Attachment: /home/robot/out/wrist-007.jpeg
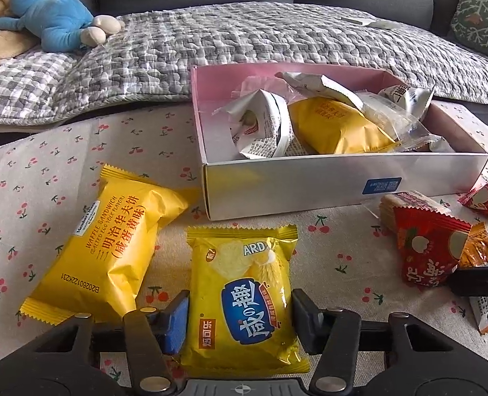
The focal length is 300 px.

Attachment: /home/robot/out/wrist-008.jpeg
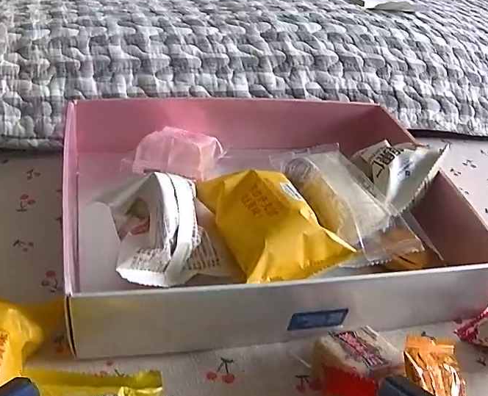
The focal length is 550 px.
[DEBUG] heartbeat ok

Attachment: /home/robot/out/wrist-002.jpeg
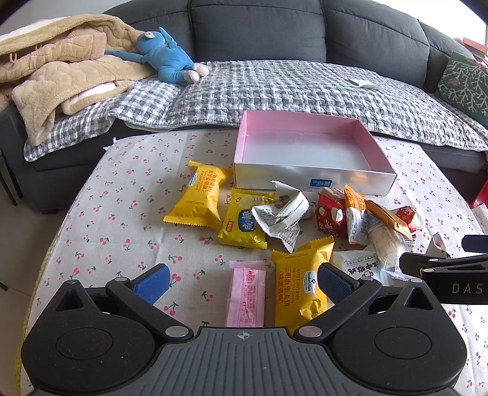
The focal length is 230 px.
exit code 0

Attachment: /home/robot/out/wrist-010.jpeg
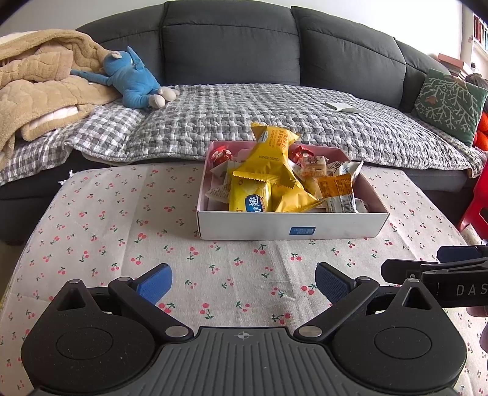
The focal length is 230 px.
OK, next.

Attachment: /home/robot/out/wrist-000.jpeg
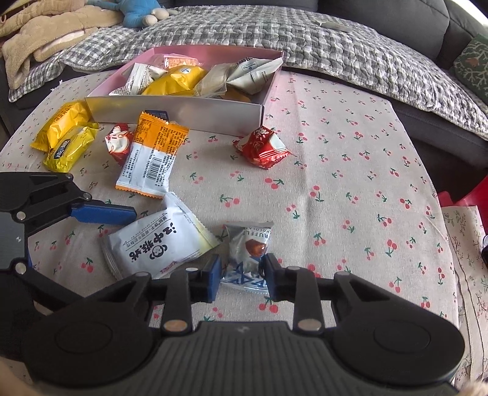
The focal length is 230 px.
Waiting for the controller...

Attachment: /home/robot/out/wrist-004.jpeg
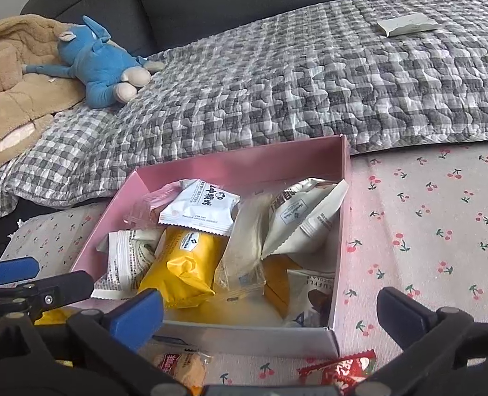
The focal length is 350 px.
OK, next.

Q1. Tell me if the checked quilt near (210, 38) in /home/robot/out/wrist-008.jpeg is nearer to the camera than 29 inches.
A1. yes

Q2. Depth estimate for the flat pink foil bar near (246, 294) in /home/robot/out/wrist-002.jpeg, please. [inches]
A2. 8.3 inches

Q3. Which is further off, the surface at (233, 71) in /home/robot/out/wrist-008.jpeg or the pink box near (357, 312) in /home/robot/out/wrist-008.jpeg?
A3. the surface at (233, 71) in /home/robot/out/wrist-008.jpeg

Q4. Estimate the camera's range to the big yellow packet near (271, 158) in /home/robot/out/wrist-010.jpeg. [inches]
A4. 10.4 inches

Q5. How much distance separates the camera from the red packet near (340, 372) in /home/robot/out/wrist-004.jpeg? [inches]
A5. 6.5 inches

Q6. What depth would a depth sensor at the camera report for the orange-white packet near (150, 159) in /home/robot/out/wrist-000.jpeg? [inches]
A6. 7.4 inches

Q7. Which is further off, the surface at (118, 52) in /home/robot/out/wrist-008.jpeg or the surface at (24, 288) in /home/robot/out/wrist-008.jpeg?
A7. the surface at (118, 52) in /home/robot/out/wrist-008.jpeg

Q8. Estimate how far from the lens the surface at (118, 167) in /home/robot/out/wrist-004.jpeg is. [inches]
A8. 18.2 inches

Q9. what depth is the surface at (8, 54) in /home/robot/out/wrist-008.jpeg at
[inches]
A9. 16.6 inches

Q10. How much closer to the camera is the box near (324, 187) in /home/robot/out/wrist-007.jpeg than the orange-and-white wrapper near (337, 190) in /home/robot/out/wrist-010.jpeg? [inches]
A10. 3.7 inches

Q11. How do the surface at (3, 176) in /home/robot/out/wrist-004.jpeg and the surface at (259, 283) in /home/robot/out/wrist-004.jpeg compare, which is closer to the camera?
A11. the surface at (259, 283) in /home/robot/out/wrist-004.jpeg

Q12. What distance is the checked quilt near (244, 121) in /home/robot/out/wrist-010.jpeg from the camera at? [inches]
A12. 17.6 inches

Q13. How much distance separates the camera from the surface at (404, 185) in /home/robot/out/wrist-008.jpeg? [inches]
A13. 13.9 inches

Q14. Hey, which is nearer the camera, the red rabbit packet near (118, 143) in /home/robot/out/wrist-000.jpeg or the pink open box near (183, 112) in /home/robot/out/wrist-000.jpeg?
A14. the red rabbit packet

